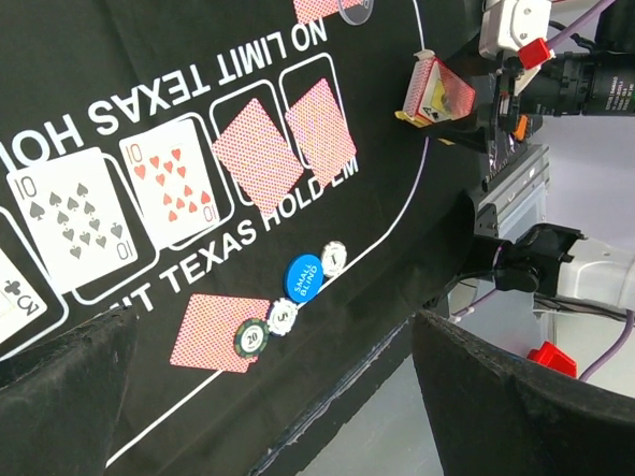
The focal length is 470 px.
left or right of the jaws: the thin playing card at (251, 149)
left
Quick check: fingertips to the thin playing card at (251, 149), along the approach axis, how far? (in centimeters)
about 25.2 centimeters
